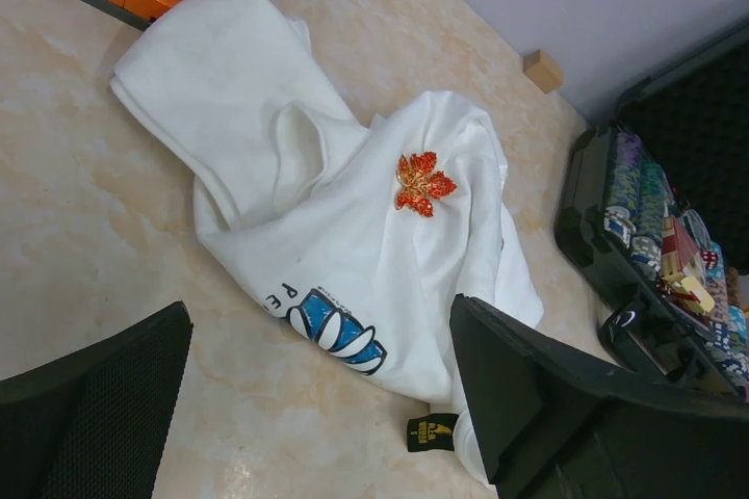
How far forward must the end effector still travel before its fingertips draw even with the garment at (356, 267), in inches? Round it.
3 inches
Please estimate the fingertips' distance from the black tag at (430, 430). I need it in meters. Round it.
0.19 meters
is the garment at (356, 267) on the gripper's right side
yes
